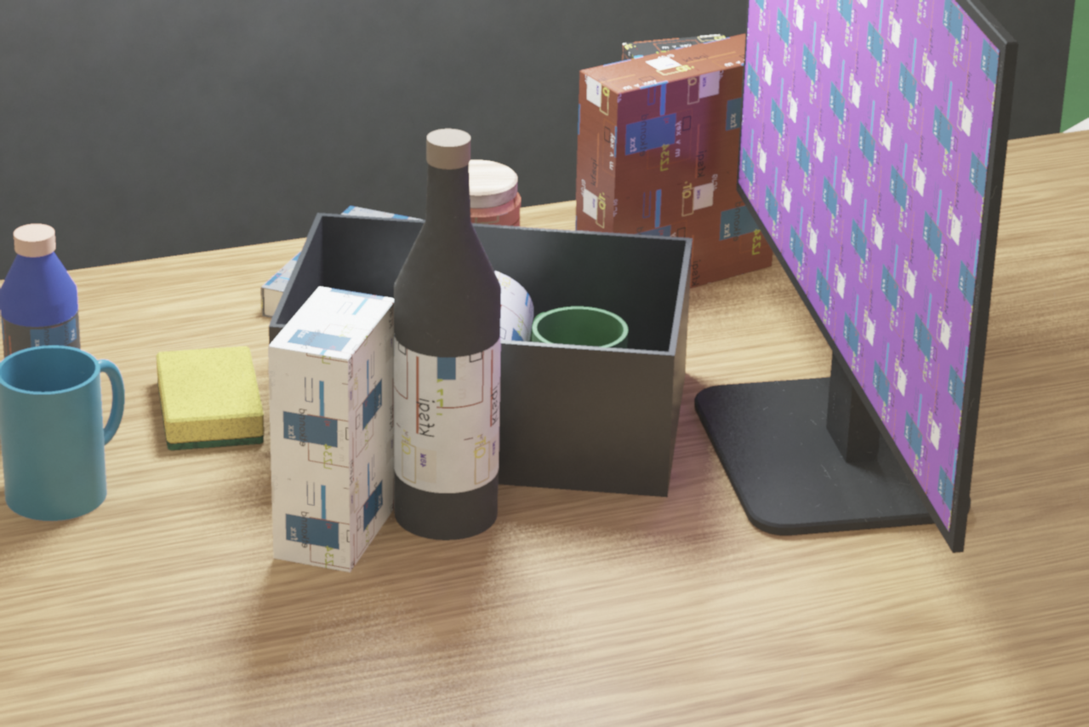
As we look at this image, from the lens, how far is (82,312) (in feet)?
7.762

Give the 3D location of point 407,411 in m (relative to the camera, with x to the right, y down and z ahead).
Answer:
(-0.097, 0.034, 2.022)

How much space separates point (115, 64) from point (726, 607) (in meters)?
0.986

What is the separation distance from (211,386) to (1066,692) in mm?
707

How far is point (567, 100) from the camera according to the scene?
9.443 feet

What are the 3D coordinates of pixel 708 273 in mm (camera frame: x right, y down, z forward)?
(140, -77, 2434)

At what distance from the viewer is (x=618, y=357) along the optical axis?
2.070m

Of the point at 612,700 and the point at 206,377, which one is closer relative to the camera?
the point at 612,700

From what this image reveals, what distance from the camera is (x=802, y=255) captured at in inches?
86.43

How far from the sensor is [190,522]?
2074 millimetres

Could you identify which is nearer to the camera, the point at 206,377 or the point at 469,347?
the point at 469,347

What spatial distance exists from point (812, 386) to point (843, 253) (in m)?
0.201

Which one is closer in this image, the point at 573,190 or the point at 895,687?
the point at 895,687

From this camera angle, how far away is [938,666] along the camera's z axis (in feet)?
6.333

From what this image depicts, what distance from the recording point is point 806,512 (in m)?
2.087

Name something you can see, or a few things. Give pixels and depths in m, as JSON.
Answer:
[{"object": "bottle", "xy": [447, 362], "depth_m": 1.991}, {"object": "box", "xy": [332, 428], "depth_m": 1.967}]

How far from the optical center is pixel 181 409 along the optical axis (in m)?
2.168

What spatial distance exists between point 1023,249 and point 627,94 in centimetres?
43.1
